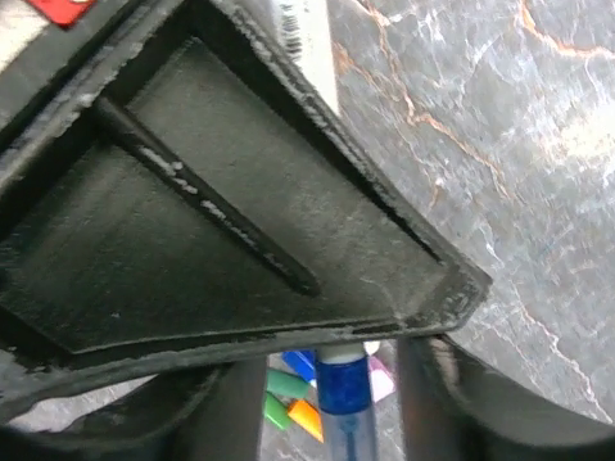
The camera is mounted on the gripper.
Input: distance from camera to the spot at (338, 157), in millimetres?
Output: 99
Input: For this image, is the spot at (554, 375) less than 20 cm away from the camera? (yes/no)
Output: no
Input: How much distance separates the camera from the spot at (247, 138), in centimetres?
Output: 9.6
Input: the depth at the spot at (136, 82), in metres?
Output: 0.086
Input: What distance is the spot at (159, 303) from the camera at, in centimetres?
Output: 9.6
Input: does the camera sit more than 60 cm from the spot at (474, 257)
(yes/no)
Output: no
